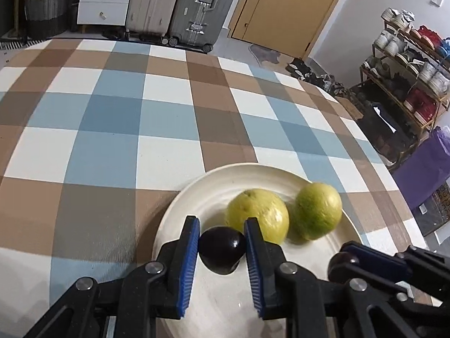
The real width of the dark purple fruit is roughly 0.024m.
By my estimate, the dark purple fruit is 0.108m from the camera.
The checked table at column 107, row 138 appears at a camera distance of 0.208m.
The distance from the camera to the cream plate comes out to 0.131m.
